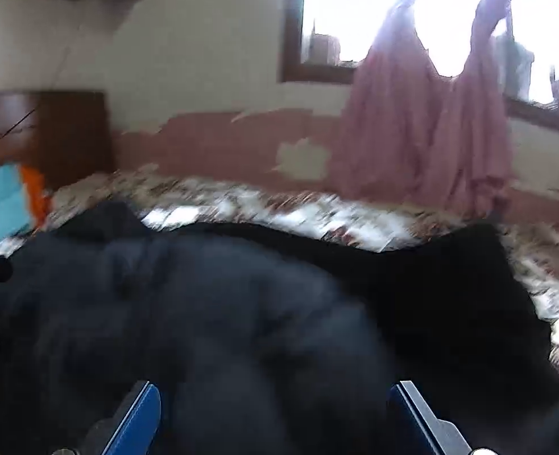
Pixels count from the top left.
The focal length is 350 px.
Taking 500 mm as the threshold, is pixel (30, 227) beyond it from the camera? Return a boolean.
true

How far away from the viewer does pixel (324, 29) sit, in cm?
approx. 128.0 cm

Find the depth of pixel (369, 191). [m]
approx. 1.269 m

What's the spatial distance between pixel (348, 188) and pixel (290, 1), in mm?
approx. 824 mm

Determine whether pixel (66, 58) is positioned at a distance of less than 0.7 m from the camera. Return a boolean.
false

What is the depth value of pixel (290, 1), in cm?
approx. 123.8 cm

